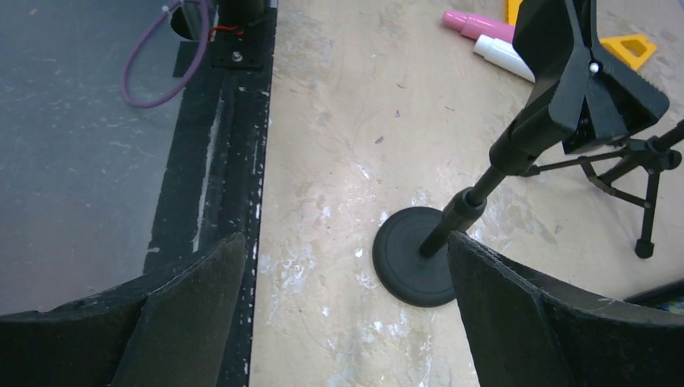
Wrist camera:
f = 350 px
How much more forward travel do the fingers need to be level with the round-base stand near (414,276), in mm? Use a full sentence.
To be level with the round-base stand near (414,276), the gripper must still advance 107 millimeters.
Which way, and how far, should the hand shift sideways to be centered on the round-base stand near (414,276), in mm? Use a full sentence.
The sideways correction needed to align the end effector with the round-base stand near (414,276) is 70 millimeters to the right.
